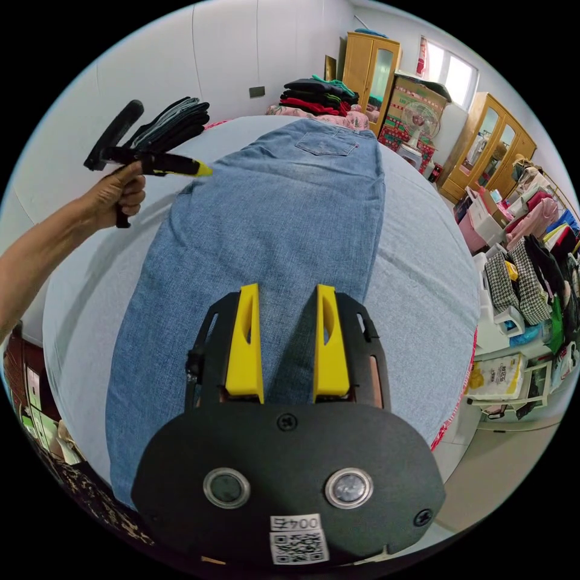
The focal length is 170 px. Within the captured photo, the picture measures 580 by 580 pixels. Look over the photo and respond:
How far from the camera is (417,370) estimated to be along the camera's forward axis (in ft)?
0.528

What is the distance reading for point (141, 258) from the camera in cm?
23.2

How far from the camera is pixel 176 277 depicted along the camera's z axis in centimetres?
20.7

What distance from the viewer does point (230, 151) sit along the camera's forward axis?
360 millimetres

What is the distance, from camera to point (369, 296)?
0.200m

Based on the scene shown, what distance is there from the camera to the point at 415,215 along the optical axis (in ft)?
0.876

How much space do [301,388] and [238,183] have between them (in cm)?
34.4

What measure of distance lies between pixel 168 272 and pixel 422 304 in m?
0.364

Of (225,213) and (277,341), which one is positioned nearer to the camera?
(277,341)

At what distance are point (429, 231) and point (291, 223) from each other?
278mm

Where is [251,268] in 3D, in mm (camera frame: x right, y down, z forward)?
(-46, -33, 213)

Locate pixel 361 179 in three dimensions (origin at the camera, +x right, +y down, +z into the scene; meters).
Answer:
(0.155, -0.238, 0.286)

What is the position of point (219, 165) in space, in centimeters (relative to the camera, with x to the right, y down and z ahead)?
(-15.4, -28.8, 29.9)

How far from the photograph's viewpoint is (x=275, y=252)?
0.725 ft

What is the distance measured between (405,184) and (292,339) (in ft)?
1.512

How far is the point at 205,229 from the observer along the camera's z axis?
236mm

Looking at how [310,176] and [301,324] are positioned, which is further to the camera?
[310,176]

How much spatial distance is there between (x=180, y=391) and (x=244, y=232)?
0.735 ft

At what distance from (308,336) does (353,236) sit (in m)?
0.160

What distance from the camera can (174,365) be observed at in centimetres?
16.4

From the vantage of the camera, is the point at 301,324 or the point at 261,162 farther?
the point at 261,162
